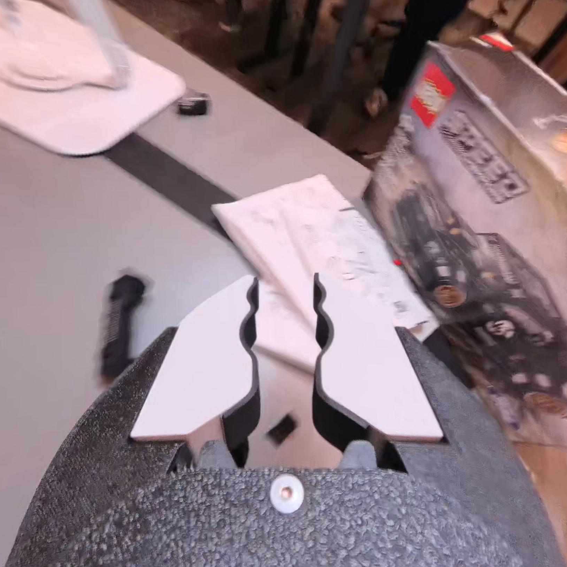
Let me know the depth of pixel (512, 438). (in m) Approximately 0.212 metres.
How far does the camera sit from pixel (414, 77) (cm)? Approximately 20.8 centimetres.
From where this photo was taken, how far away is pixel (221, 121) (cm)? Approximately 32.6 centimetres.
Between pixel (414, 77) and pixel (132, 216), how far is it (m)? Approximately 0.244 metres.
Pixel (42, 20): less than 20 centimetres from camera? No.
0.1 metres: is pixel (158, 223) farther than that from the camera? Yes.
